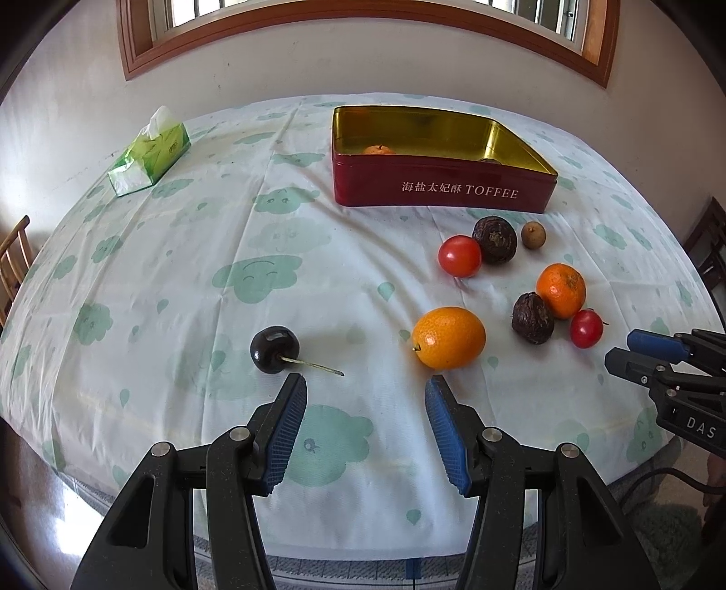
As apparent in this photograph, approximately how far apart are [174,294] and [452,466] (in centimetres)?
21.9

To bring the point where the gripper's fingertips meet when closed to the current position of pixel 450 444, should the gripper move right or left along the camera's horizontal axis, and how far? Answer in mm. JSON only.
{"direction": "right", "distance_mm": 29}

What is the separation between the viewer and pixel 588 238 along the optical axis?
9.44 inches

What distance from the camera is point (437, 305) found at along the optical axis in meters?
0.181

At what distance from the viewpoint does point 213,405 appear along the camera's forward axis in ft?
0.460

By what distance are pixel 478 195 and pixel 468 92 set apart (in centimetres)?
63.4

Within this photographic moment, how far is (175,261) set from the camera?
0.674ft

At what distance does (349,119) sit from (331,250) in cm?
23.7

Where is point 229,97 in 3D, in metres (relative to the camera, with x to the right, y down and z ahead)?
(-0.389, -0.601, 0.561)

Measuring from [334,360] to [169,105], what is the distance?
95.4 cm

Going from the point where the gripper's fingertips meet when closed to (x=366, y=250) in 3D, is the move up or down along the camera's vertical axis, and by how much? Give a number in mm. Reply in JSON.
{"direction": "up", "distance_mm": 77}

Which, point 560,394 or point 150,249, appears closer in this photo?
point 560,394

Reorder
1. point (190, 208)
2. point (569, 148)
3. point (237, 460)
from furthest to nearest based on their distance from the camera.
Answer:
point (569, 148), point (190, 208), point (237, 460)

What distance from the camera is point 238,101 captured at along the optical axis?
57.7 cm

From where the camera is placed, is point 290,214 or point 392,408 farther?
point 290,214

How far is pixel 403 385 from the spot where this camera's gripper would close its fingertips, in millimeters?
30

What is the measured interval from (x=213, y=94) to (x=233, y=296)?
2.574 feet

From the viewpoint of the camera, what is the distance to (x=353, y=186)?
22.6cm

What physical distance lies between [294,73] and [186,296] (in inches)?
28.11

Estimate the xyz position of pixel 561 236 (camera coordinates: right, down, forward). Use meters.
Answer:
(0.209, -0.076, 0.236)

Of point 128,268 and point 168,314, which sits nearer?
point 168,314

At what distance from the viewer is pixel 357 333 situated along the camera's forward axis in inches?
6.68

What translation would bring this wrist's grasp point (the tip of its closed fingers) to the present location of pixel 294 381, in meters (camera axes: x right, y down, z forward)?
(-0.029, -0.005, -0.022)

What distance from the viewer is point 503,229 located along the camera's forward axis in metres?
0.192

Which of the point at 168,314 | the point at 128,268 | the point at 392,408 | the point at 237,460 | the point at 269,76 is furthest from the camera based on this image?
the point at 269,76

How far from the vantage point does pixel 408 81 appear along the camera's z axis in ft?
1.857

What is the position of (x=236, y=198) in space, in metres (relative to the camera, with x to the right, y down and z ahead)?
(-0.136, -0.115, 0.256)
